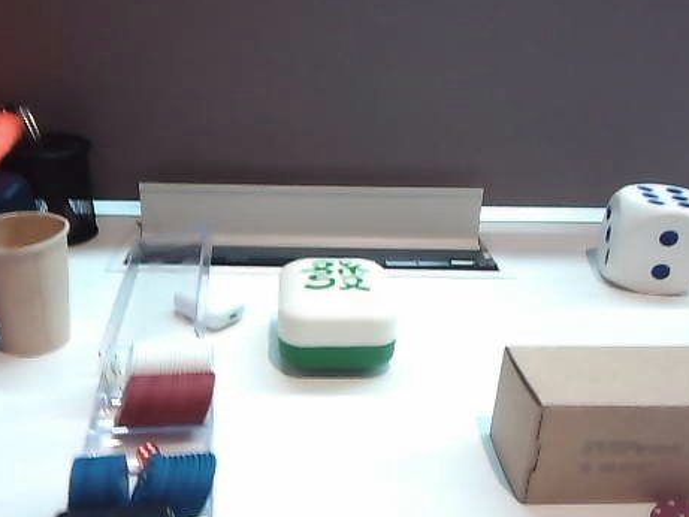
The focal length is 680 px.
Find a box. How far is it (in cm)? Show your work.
Pixel: (595, 423)
Edges: (623, 347), (623, 501)
Size in the image = 501 − 347 = 154 px
Real size ≈ 8.8 cm
Depth = focal length × real size ÷ size in the image = 680 × 8.8 ÷ 154 = 38.9 cm
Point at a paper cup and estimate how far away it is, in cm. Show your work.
Pixel: (20, 254)
Edges: (14, 213), (17, 355)
Size in the image = √((17 − 14)² + (355 − 213)²) = 142 px
Real size ≈ 10.8 cm
Depth = focal length × real size ÷ size in the image = 680 × 10.8 ÷ 142 = 51.7 cm
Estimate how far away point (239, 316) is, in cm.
56.7
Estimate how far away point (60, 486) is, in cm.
39.3
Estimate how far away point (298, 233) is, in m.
0.743
